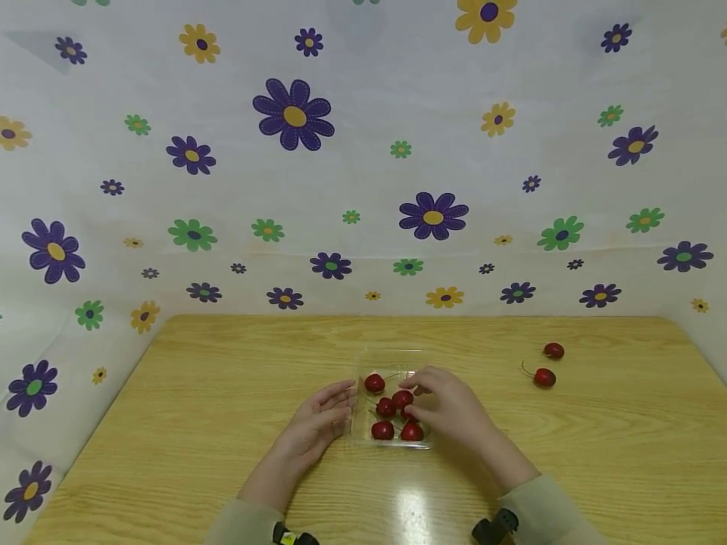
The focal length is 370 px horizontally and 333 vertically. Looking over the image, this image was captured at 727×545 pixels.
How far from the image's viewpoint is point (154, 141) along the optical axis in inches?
19.84

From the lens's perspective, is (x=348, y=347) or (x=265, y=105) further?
(x=348, y=347)

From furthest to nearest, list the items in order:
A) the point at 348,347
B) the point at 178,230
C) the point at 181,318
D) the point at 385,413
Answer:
the point at 181,318
the point at 348,347
the point at 178,230
the point at 385,413

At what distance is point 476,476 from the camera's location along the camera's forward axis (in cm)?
45.8

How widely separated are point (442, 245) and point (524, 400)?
0.30 meters

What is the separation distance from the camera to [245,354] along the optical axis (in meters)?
0.69

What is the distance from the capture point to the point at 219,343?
2.363ft

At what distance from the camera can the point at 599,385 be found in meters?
0.58

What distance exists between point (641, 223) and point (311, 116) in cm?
51.8

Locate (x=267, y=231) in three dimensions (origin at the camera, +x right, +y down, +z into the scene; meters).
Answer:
(-0.152, -0.074, 0.603)

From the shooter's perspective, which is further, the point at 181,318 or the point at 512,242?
the point at 181,318

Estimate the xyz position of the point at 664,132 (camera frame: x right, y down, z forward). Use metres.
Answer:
(0.384, -0.198, 0.456)

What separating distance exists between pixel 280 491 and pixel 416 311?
0.40 metres

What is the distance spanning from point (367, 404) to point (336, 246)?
0.28m

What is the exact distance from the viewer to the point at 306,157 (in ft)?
1.63

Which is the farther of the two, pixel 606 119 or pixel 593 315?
pixel 593 315

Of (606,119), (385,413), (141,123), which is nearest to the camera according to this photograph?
(606,119)

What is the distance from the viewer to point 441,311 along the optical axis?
0.72m

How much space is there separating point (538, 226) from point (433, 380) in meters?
0.30

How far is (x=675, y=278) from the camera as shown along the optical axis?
611 mm

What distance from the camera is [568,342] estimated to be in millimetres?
658

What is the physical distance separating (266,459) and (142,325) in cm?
40.1

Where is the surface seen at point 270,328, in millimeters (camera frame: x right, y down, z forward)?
(-182, 123, 743)
